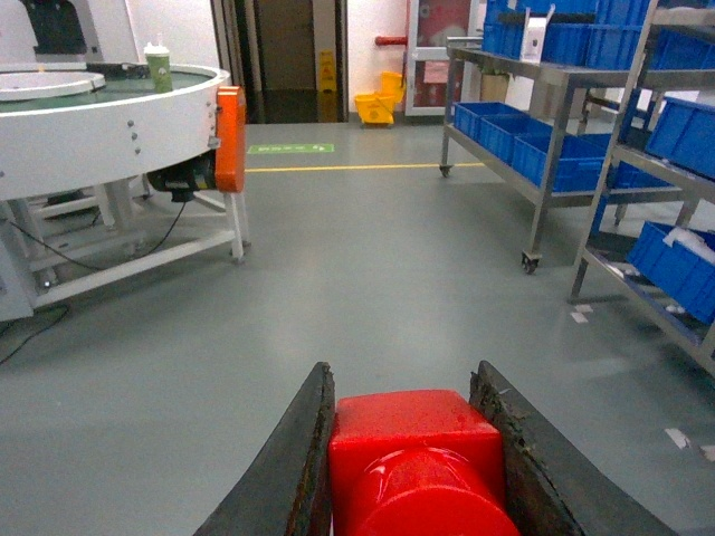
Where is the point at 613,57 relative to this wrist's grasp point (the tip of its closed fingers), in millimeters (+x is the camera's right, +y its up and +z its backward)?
(1051, 964, -1784)

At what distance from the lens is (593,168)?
197.7 centimetres

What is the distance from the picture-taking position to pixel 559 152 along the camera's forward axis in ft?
6.164

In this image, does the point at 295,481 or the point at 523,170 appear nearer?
the point at 295,481

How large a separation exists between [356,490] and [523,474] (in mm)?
28

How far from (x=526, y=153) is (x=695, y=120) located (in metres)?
0.862

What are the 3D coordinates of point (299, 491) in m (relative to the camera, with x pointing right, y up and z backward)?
(-0.009, -0.031, -0.065)

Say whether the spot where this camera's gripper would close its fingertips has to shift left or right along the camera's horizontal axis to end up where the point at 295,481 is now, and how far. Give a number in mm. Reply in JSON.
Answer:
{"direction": "left", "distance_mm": 19}

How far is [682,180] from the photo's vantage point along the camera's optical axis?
132.7cm

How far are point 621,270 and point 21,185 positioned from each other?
202.5 centimetres

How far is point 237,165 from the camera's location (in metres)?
1.904

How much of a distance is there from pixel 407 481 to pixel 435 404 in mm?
21

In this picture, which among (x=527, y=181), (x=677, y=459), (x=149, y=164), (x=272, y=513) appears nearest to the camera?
(x=272, y=513)

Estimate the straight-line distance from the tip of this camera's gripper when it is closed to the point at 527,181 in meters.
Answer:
2.259

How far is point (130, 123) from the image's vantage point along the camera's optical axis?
1.477m

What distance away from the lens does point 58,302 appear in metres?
1.957

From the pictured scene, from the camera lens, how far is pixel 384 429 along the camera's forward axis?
80mm

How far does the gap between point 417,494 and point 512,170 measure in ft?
8.007

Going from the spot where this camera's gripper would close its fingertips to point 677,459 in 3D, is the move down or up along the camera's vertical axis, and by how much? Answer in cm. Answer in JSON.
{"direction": "down", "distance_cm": 49.7}

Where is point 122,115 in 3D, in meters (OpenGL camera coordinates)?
(-0.779, 0.532, -1.450)

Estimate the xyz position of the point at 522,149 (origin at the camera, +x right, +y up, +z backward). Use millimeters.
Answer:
(787, 646, -2216)

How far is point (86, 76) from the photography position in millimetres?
2100

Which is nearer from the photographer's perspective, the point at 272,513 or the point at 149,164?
the point at 272,513

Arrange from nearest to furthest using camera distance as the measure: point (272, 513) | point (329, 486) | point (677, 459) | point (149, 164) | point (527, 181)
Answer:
point (272, 513) → point (329, 486) → point (677, 459) → point (149, 164) → point (527, 181)

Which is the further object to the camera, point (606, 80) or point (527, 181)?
point (527, 181)

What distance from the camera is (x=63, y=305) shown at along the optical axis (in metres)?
1.939

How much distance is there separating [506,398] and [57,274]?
2.516m
